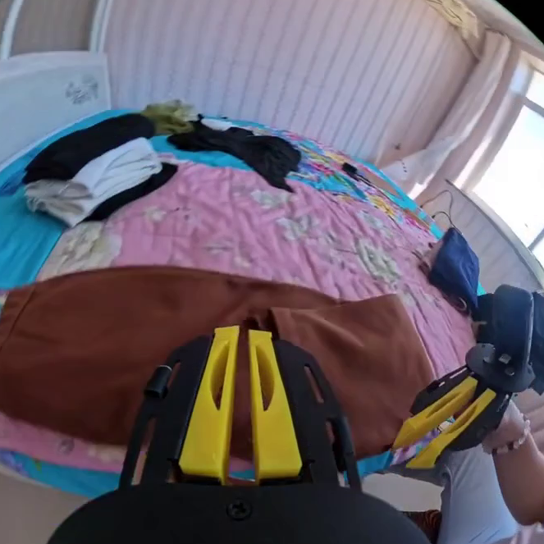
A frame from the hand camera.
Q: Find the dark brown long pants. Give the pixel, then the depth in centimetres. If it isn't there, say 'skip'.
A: (121, 353), 22.0 cm
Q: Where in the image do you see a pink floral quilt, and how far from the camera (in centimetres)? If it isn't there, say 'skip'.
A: (245, 221), 56.3 cm
